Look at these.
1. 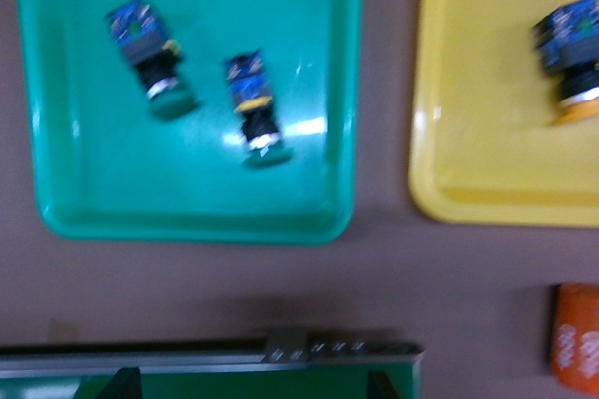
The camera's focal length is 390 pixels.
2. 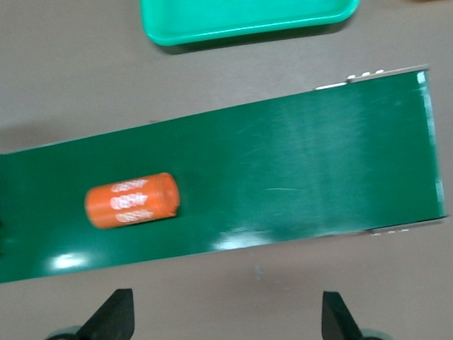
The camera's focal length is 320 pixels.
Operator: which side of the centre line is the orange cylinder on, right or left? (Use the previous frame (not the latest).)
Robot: Right.
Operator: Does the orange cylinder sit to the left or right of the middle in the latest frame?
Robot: Left.
